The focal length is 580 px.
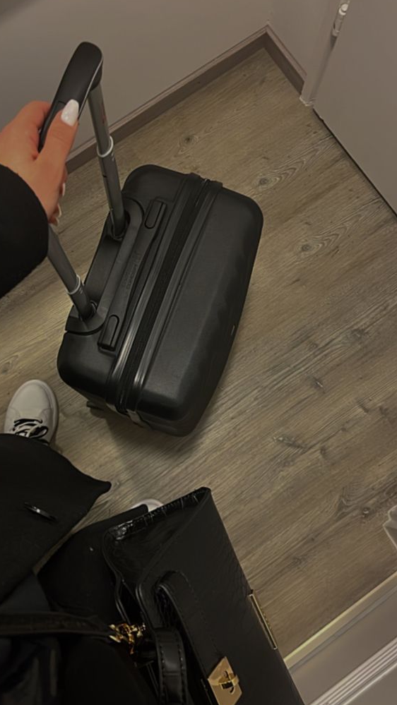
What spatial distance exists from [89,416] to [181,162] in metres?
0.65

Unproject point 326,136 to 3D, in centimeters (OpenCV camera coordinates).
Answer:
(31, -53, 144)

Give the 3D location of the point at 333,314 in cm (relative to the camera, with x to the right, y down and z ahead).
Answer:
(31, -9, 135)

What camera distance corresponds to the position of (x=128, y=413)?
1.01 meters

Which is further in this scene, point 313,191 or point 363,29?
point 313,191

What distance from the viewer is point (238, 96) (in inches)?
57.5

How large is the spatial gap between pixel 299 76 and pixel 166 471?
3.23 feet

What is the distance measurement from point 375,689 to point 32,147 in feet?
3.19

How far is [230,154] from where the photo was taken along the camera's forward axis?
1425mm

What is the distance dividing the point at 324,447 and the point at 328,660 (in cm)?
42

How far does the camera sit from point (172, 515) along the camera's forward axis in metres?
0.82

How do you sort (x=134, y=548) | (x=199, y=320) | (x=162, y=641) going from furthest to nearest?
(x=199, y=320)
(x=134, y=548)
(x=162, y=641)

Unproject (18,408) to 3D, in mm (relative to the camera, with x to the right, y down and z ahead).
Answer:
(-380, 118, 1218)

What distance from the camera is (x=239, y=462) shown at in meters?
1.26

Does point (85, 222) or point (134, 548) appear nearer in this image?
point (134, 548)

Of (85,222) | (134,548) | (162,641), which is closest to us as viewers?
(162,641)

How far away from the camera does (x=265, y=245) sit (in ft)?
4.53

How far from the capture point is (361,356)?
1.33 m

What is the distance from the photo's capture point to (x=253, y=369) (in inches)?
51.6

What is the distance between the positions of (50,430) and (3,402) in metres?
0.14

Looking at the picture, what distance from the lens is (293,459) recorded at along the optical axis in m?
1.26

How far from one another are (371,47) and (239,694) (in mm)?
1136

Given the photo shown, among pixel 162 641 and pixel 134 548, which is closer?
pixel 162 641
